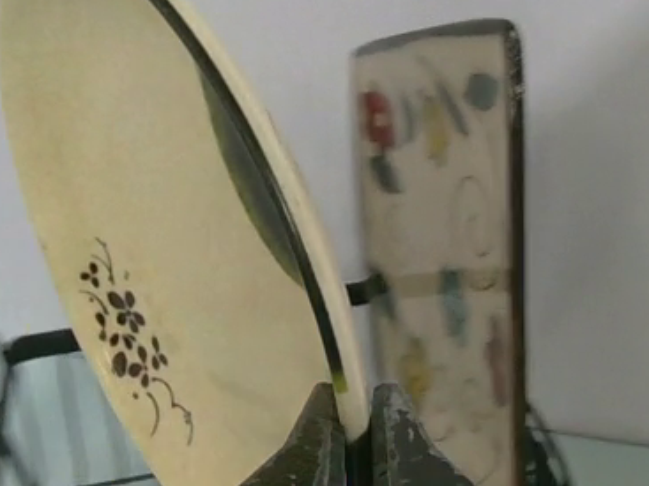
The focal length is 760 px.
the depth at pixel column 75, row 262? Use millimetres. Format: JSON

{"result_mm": 226}

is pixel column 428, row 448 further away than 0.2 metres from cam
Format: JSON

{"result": false}

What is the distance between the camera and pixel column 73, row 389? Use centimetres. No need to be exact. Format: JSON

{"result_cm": 74}

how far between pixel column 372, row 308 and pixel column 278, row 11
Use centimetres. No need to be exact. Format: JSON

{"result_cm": 21}

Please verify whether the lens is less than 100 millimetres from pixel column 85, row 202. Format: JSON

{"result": false}

